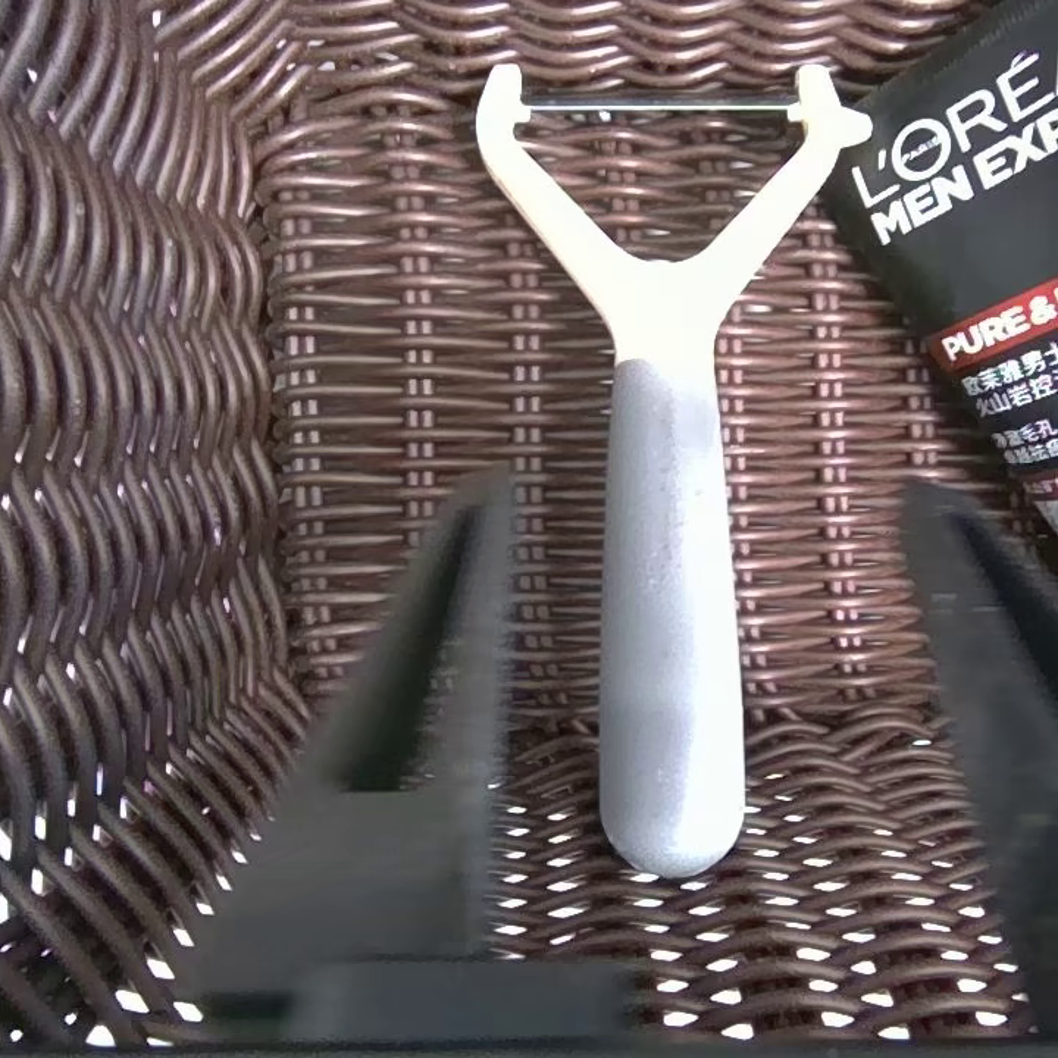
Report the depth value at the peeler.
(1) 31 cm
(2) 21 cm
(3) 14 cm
(3)
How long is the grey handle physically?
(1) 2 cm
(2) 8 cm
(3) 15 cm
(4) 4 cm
(2)
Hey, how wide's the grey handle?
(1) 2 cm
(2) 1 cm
(1)
